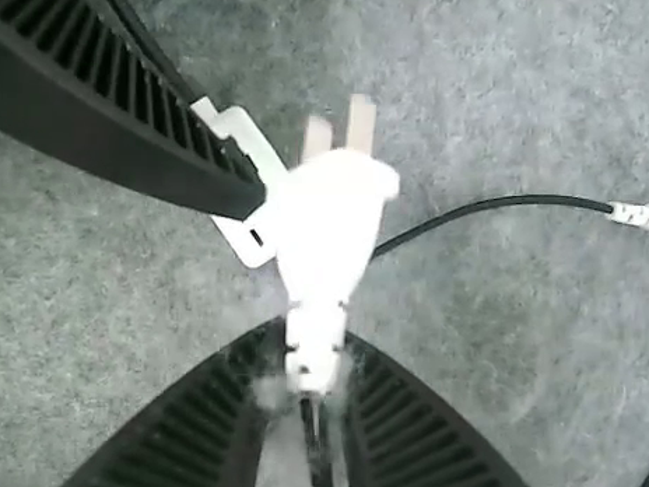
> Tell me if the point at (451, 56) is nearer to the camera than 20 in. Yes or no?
Yes
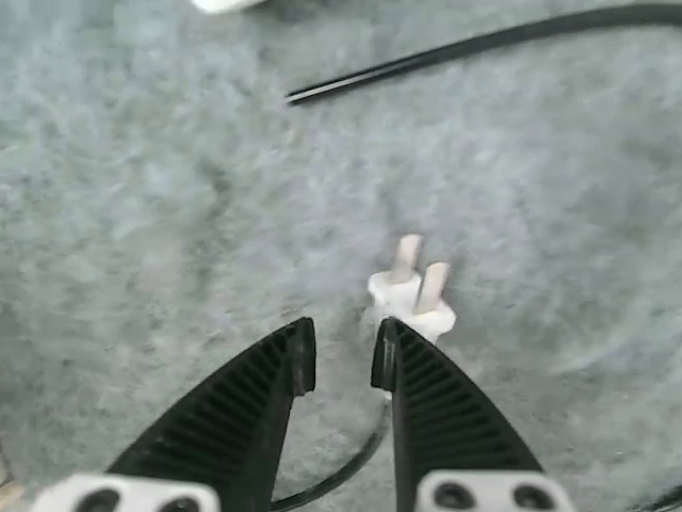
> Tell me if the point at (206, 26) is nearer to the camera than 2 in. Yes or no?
No
